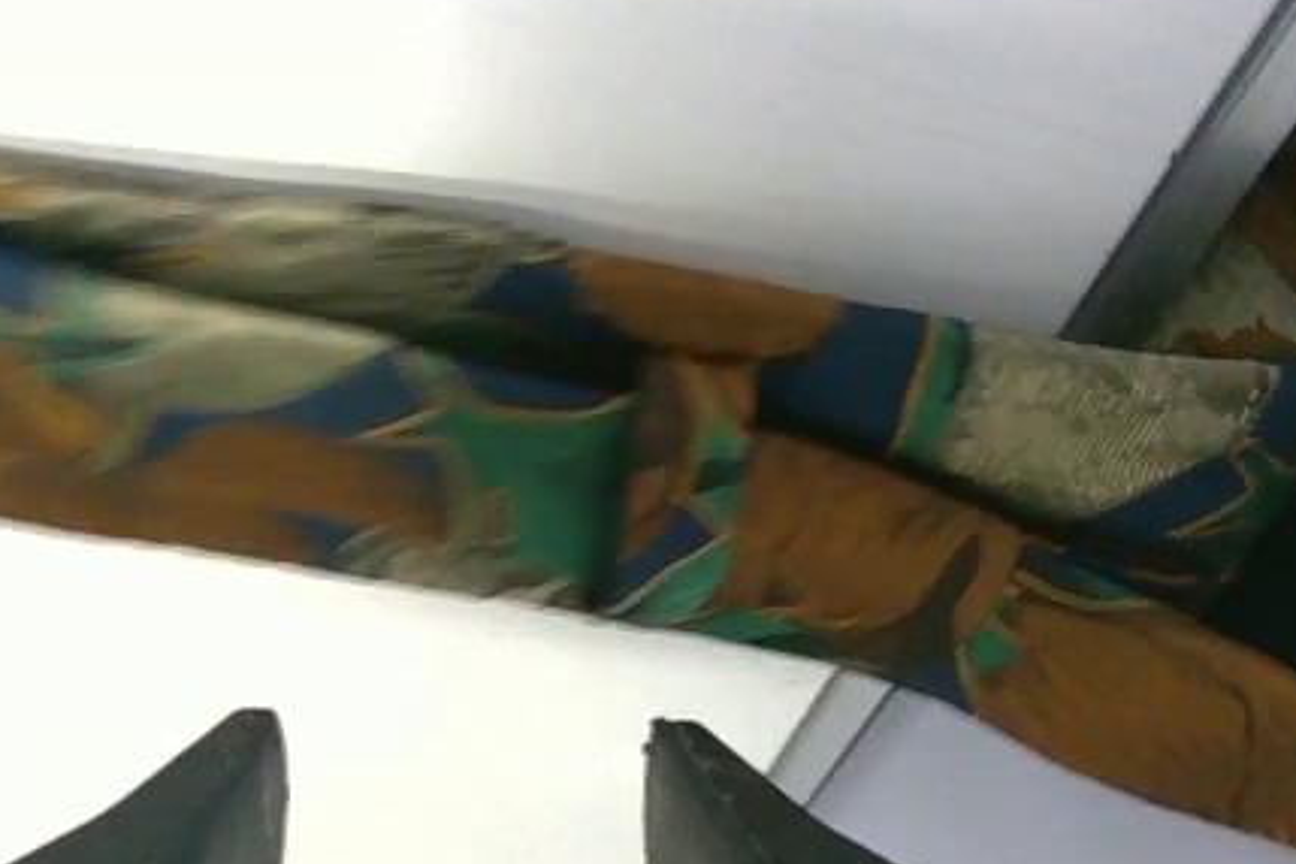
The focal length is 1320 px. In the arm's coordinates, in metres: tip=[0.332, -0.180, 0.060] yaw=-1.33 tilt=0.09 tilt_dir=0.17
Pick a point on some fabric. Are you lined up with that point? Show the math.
Fabric: at (394, 394)
Where the gripper would land: (460, 557)
Offset right in the image ≈ -0.008 m
Offset up in the image ≈ 0.023 m
Image right, in the arm's axes = (cos(yaw), sin(yaw)) = (cos(-1.33), sin(-1.33)) = (0.238, -0.971)
Image up, in the arm's axes = (-sin(yaw), cos(yaw)) = (0.971, 0.238)
Move = offset right · image right + offset up · image up = -0.008 · (0.238, -0.971) + 0.023 · (0.971, 0.238) = (0.020, 0.013) m
Goal = tip + move = (0.332, -0.180) + (0.020, 0.013) = (0.352, -0.167) m
Distance to move = √(0.020² + 0.013²) = 0.024 m
Lined up (within 0.02 m)? 0.024 ≥ 0.02, so no
